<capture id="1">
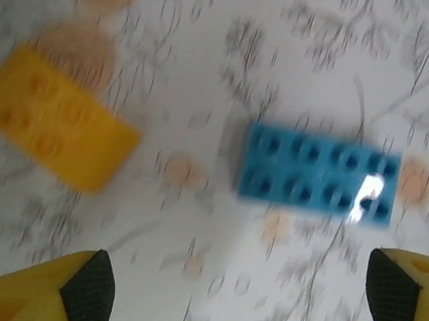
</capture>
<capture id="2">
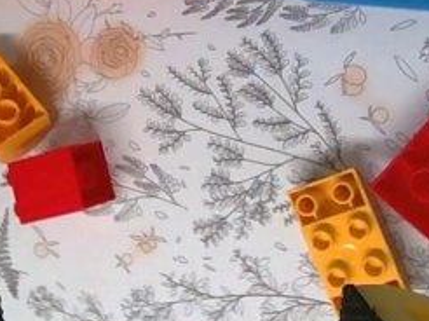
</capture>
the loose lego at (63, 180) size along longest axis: 1.9 inches
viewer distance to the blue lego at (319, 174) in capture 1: 6.1 inches
